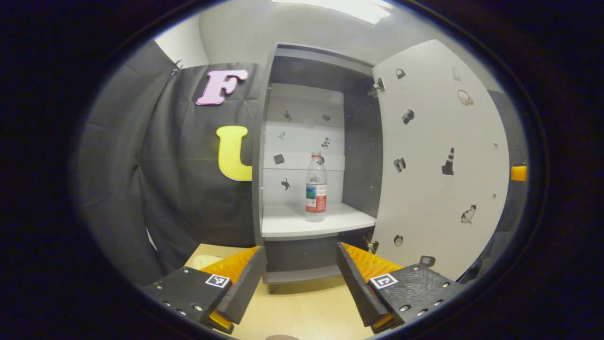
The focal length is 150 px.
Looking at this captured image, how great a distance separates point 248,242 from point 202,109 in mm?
877

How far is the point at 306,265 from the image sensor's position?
0.435 meters

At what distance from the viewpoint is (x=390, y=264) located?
0.282ft

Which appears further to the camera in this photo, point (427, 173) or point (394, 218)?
point (394, 218)

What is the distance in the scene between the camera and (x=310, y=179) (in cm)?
44.3

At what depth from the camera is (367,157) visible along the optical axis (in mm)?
505

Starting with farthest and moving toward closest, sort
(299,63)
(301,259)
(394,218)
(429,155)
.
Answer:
(301,259)
(299,63)
(394,218)
(429,155)

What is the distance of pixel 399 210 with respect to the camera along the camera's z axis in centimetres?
33.2

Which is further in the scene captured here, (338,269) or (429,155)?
(338,269)

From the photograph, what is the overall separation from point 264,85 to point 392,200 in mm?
484

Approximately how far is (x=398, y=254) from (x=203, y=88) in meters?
1.281

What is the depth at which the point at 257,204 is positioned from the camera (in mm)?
312

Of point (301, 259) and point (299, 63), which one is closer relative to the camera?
point (299, 63)

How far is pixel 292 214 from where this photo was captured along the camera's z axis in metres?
0.491

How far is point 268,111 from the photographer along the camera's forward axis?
23.48 inches

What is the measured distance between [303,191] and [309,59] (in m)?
0.581

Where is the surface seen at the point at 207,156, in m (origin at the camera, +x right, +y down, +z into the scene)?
(-0.468, -0.090, 0.647)

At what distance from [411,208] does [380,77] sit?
19.08 inches

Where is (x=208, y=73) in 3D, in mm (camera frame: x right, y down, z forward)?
(-633, -763, 663)

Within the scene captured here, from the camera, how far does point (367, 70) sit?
0.403m

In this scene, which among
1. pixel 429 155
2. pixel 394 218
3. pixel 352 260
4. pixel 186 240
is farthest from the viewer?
pixel 186 240

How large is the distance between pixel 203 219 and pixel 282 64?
2.841 feet

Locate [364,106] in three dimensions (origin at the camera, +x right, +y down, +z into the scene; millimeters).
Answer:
(248, -286, 498)
